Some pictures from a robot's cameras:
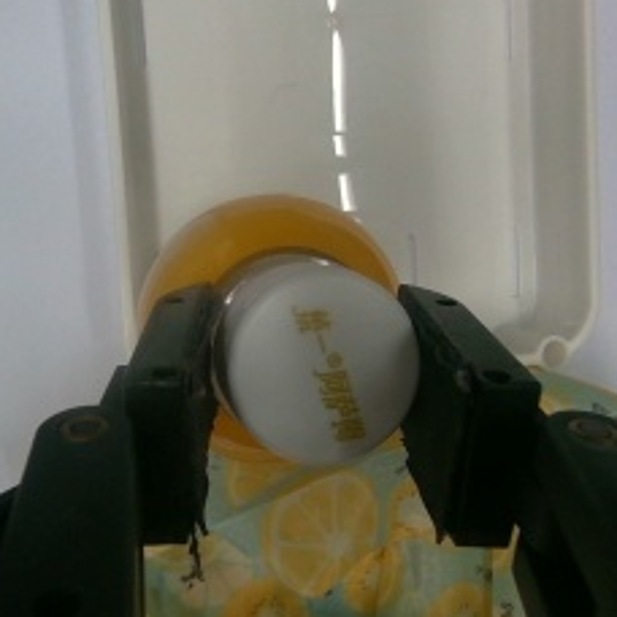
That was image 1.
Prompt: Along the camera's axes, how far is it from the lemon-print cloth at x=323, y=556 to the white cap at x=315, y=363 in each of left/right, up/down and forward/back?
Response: Left 1.5cm / up 7.4cm / back 10.5cm

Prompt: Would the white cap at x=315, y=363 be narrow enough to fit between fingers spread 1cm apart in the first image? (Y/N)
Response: N

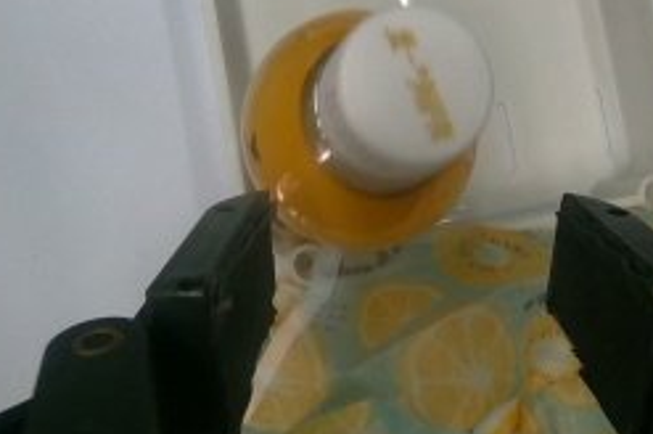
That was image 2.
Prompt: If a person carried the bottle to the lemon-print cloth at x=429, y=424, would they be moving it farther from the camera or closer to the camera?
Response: Farther

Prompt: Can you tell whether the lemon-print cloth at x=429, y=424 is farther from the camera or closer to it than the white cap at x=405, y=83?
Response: Farther

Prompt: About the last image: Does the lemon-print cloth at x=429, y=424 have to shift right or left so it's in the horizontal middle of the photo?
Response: Left

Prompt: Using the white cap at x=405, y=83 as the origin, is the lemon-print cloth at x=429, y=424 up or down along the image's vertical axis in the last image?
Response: Down

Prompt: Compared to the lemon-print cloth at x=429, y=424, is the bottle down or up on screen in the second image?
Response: Up

